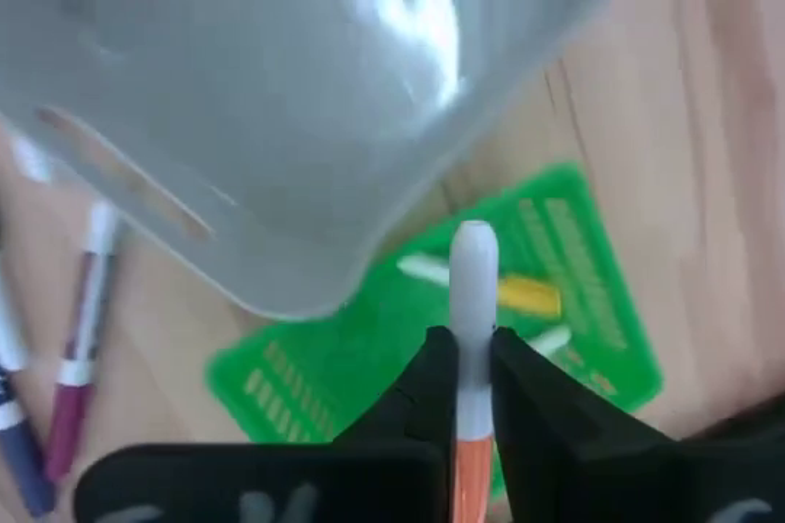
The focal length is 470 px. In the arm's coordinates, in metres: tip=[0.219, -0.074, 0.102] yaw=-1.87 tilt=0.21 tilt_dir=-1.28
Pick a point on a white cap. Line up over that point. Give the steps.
White cap: pixel (471, 314)
Going straight down, the gripper lands at: (407, 244)
Error right in the picture ≈ -0.003 m
Error up in the picture ≈ 0.011 m, ignoring height (the point only appears below the landing spot because of the viewpoint)
Picture right, in the arm's axes = (cos(yaw), sin(yaw)) = (cos(-1.87), sin(-1.87)) = (-0.295, -0.956)
Picture up, in the arm's axes = (-sin(yaw), cos(yaw)) = (0.956, -0.295)
Move = error right × picture right + error up × picture up = -0.003 × (-0.295, -0.956) + 0.011 × (0.956, -0.295) = (0.011, 0.000) m
Target = tip + move = (0.219, -0.074) + (0.011, 0.000) = (0.230, -0.074) m
Distance to move = √(0.011² + 0.000²) = 0.011 m
Already lined up (within 0.02 m)? 0.011 < 0.02, so yes
